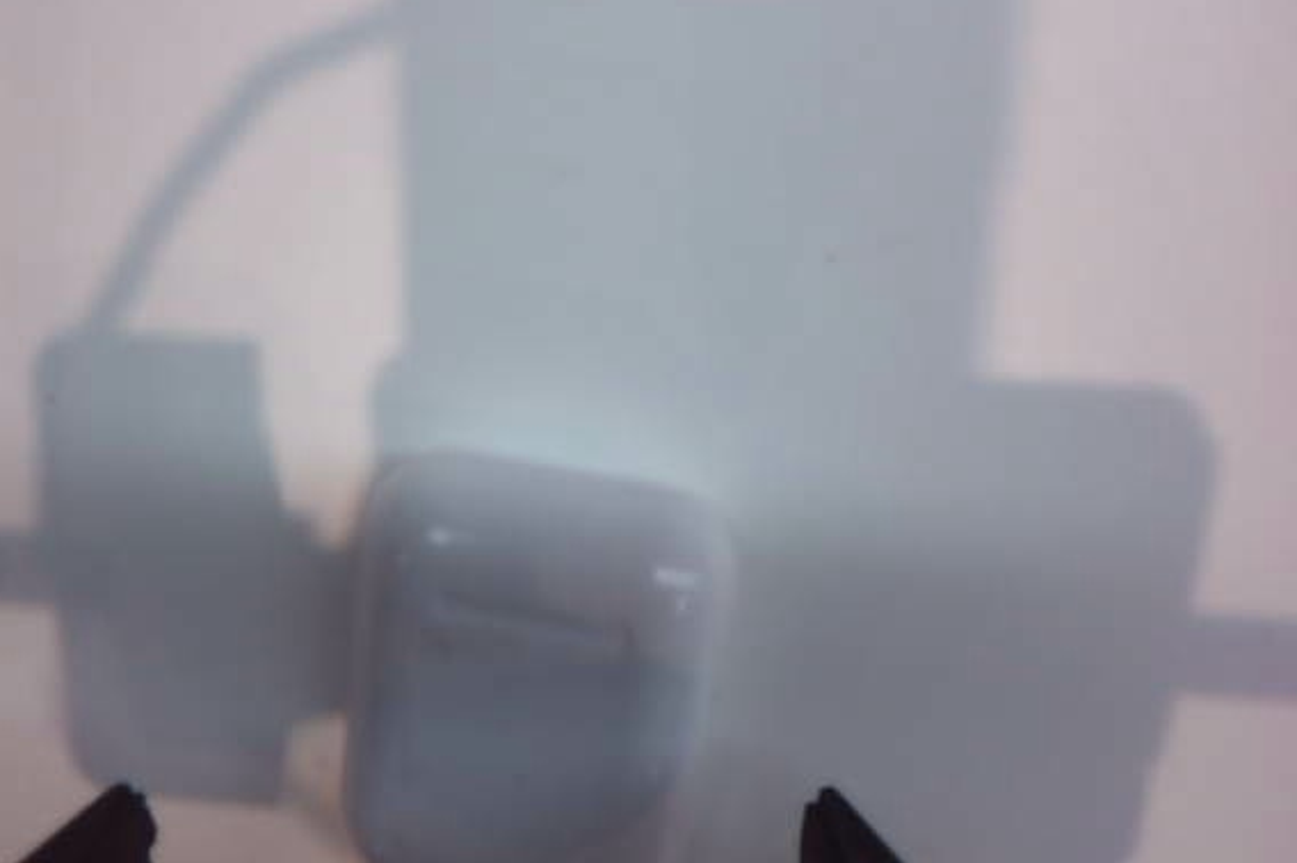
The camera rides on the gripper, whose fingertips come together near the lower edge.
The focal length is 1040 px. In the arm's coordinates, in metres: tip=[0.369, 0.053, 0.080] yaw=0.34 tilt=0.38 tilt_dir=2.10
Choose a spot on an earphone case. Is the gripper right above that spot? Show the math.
Earphone case: at (533, 679)
Spot straight below the gripper: (525, 696)
Gap right in the image ≈ 0.001 m
Gap up in the image ≈ 0.002 m
Image right, in the arm's axes = (cos(yaw), sin(yaw)) = (cos(0.34), sin(0.34)) = (0.943, 0.333)
Image up, in the arm's axes = (-sin(yaw), cos(yaw)) = (-0.333, 0.943)
Move = gap right * image right + gap up * image up = 0.001 * (0.943, 0.333) + 0.002 * (-0.333, 0.943) = (0.000, 0.002) m
Target = tip + move = (0.369, 0.053) + (0.000, 0.002) = (0.369, 0.055) m
Distance to move = sqrt(0.000^2 + 0.002^2) = 0.002 m
Lined up (within 0.02 m)? 0.002 < 0.02, so yes
